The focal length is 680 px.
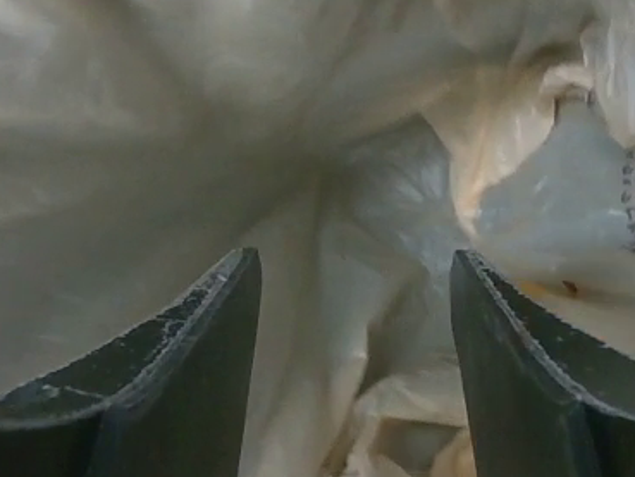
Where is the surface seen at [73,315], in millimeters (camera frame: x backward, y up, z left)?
(-177, -19, 61)

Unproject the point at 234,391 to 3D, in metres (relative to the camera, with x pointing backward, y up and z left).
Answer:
(-0.121, -0.026, 0.014)

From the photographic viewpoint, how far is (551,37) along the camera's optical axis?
0.254 m

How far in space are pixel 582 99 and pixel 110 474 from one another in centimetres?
25.9

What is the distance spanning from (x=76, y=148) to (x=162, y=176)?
40 millimetres

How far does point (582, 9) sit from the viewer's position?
0.705 feet

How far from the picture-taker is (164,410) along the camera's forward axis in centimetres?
8.0

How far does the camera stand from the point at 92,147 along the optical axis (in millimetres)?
165

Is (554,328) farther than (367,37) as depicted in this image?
No

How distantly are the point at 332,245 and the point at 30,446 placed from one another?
26.7 centimetres

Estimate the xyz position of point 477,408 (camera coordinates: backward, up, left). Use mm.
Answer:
(-117, -29, -28)

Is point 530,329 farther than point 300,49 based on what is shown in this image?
No

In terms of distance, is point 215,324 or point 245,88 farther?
point 245,88

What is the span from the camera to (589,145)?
27.3cm

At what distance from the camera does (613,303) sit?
23.0 centimetres

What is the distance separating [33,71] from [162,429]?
0.089 meters

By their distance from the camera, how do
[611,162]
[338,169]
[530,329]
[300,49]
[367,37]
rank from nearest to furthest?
1. [530,329]
2. [300,49]
3. [367,37]
4. [611,162]
5. [338,169]

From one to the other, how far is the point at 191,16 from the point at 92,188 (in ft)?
0.172

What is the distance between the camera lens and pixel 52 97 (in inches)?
5.71

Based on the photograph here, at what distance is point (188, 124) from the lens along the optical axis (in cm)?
19.5

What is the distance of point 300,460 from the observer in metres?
0.220

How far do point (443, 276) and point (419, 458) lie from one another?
0.326ft

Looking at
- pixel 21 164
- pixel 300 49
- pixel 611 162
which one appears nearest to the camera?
pixel 21 164
